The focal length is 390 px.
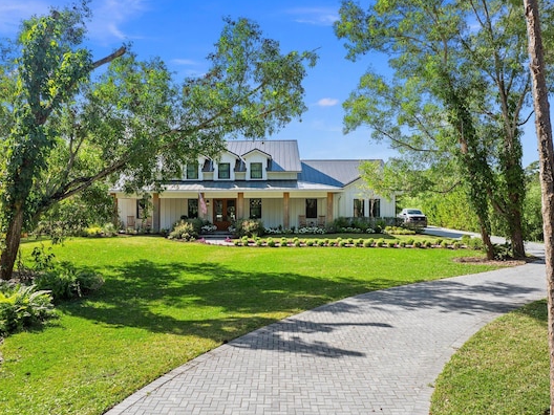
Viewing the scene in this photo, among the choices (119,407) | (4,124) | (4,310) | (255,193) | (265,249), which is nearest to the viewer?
(119,407)

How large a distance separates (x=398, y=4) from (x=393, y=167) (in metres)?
6.61

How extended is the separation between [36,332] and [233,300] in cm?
415

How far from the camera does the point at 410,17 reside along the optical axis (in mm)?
15595

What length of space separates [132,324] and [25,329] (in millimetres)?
1847

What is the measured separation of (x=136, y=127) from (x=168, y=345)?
24.3 feet

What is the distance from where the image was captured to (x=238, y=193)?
25880mm

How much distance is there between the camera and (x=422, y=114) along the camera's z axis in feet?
56.6

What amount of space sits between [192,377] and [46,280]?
618 cm

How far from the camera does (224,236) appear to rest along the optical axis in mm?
24568

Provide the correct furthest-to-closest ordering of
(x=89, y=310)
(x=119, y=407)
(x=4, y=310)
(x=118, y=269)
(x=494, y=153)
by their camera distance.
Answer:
(x=494, y=153) > (x=118, y=269) > (x=89, y=310) > (x=4, y=310) > (x=119, y=407)

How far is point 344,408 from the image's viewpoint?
436 cm

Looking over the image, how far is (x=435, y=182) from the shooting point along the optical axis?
17277 mm

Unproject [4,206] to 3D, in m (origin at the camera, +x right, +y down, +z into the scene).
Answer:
(-6.54, -0.01, 9.21)

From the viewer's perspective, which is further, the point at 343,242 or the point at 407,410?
the point at 343,242

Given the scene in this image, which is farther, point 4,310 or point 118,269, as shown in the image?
point 118,269

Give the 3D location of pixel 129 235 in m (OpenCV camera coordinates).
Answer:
(-9.24, 1.74, 24.28)

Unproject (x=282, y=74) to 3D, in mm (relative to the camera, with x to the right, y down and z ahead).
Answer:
(173, -4154, 12277)

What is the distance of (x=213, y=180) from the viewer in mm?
28185

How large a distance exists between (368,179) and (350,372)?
46.4ft

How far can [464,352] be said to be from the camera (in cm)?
605

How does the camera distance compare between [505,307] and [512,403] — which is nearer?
[512,403]

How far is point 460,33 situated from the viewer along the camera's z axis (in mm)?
15352
